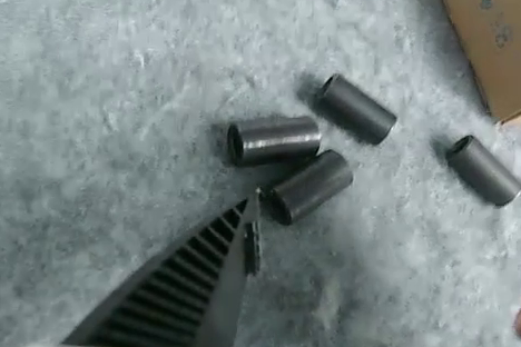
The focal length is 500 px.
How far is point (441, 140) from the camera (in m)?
0.249
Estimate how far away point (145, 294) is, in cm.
9.2
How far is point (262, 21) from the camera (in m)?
0.235
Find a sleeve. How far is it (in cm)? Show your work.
Position in the image: (274, 141)
Edge pixels: (227, 147), (318, 129)
Span in the image = sqrt((318 - 227)^2 + (147 - 129)^2) = 93 px
True span ≈ 3.7 cm
Depth = focal length * true span / span in the image = 500 * 3.7 / 93 = 19.9 cm
